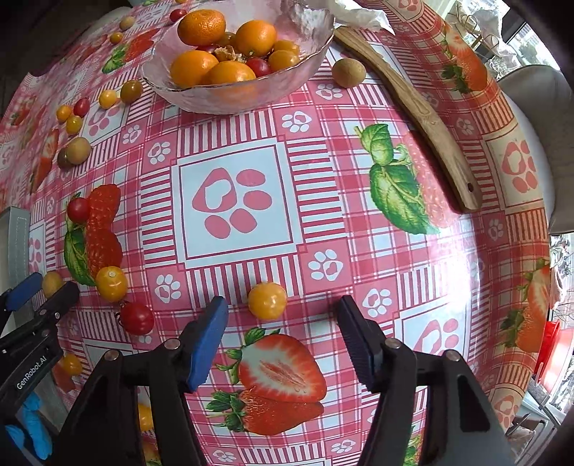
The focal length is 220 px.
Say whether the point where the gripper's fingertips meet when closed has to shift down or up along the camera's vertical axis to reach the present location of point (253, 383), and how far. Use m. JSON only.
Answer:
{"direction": "down", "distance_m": 0.052}

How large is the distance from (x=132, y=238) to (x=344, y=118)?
0.552ft

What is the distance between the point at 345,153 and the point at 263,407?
17.6cm

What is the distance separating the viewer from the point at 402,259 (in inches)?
4.91

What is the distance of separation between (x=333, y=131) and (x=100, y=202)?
0.599 feet

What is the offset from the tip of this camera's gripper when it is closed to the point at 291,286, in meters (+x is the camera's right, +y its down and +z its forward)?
(0.004, -0.012, -0.005)

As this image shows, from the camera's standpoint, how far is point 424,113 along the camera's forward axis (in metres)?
0.12

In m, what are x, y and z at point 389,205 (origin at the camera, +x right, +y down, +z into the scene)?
(0.068, -0.025, 0.127)

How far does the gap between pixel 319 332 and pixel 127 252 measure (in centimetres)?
13.8

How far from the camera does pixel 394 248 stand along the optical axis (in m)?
0.12

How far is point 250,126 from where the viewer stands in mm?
131

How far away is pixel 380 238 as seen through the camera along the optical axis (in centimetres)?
12.6

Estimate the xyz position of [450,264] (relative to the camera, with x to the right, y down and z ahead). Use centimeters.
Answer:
(12.2, 1.4, 12.4)

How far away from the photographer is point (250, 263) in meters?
0.12

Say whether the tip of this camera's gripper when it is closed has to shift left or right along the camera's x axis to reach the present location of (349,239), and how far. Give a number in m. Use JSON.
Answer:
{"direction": "right", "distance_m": 0.039}

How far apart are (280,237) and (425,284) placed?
10.2 centimetres

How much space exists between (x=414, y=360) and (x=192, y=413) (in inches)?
6.03

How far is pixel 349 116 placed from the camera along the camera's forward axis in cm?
13.1

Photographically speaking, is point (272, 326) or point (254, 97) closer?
point (254, 97)

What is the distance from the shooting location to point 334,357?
12.1 cm

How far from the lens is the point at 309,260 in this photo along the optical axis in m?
0.12

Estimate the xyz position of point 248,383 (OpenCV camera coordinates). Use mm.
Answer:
(-21, 89, 121)

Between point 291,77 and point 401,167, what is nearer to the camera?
point 291,77

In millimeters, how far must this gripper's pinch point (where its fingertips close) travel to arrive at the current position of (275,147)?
97
